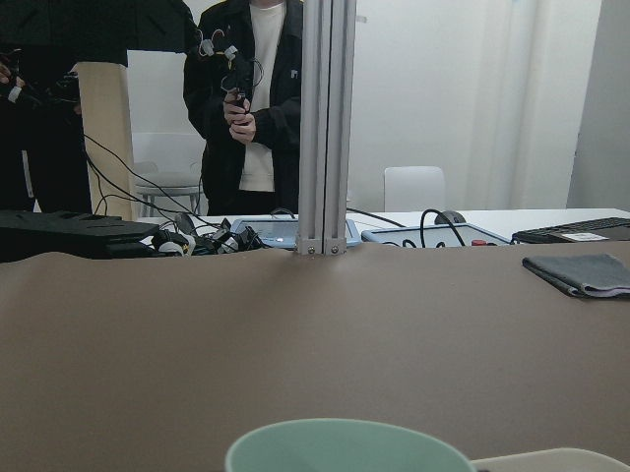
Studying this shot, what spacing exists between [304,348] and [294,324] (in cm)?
4.7

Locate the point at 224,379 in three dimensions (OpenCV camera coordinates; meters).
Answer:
(-0.068, 0.105, 0.344)

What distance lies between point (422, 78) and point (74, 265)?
2.46 m

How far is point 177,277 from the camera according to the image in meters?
0.54

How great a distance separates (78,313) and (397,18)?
2543 millimetres

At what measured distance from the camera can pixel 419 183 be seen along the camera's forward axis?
2.28 metres

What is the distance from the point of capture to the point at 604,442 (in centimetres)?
28.8

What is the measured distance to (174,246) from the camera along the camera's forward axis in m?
0.75

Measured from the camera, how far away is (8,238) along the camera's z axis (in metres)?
0.61

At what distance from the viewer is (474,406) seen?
32.1 centimetres

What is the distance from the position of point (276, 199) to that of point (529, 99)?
5.525ft

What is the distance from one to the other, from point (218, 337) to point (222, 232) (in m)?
0.52

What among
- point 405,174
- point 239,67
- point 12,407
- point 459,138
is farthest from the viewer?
point 459,138

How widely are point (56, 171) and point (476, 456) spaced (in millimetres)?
1561

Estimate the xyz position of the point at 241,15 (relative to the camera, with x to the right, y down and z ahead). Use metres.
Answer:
(-0.243, -0.736, 1.503)

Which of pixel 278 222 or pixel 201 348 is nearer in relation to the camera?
pixel 201 348

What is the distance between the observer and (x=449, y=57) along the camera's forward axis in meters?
2.62

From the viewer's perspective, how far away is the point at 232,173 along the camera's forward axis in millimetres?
1527

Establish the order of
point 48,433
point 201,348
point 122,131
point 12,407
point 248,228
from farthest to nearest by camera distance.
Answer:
point 122,131 → point 248,228 → point 201,348 → point 12,407 → point 48,433

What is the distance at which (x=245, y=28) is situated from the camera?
1511 mm

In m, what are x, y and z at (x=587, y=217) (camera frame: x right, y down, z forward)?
(0.836, -0.065, 1.407)

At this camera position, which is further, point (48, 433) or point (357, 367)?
point (357, 367)

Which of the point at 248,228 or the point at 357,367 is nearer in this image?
the point at 357,367
